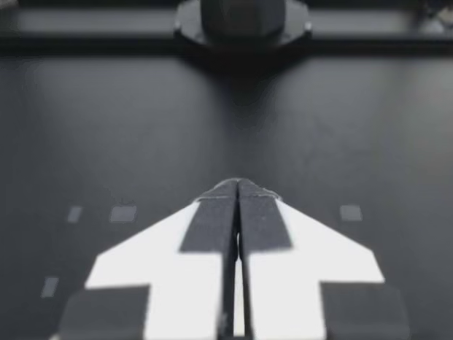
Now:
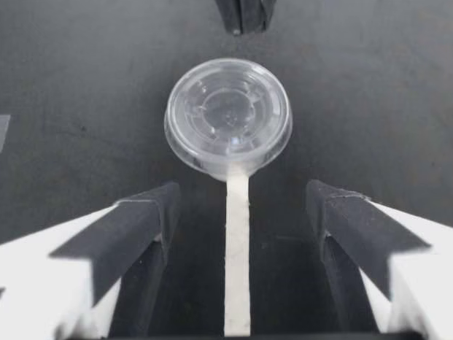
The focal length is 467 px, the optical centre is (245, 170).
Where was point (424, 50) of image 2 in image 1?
[324, 182]
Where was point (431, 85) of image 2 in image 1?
[326, 196]
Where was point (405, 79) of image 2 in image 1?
[315, 193]
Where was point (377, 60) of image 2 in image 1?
[302, 186]
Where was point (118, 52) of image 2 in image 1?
[186, 183]
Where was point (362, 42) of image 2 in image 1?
[296, 179]
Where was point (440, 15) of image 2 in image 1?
[332, 168]
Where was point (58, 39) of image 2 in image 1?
[158, 177]
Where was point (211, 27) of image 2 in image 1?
[227, 173]
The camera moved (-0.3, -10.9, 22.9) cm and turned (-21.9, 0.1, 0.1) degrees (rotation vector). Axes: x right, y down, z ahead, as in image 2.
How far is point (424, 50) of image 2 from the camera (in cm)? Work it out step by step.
In image 1: (324, 182)
Lens distortion: small
Corrected for the turn = (324, 182) rotated by (21.9, -0.1, -0.1) degrees = (328, -4)
Parallax in x = 328 - 424 = -96 px
Pixels from centre = 328 - 245 = 83 px
Depth = (focal length × move right - pixels from centre × move ahead) / parallax = (467 × (-0.3) - 83 × 22.9) / (-96) = (-140.1 - 1900.7) / (-96) = -2040.8 / (-96) = 21.3 cm
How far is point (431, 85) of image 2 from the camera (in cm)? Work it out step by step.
In image 1: (326, 196)
Lens distortion: small
Corrected for the turn = (326, 196) rotated by (21.9, -0.1, -0.1) degrees = (329, 12)
Parallax in x = 329 - 431 = -102 px
Pixels from centre = 329 - 245 = 84 px
Depth = (focal length × move right - pixels from centre × move ahead) / parallax = (467 × (-0.3) - 84 × 22.9) / (-102) = (-140.1 - 1923.6) / (-102) = -2063.7 / (-102) = 20.2 cm
